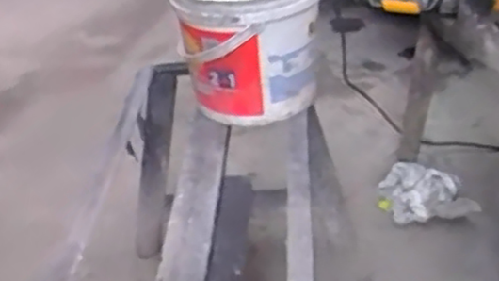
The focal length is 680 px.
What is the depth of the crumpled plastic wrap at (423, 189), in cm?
126.0
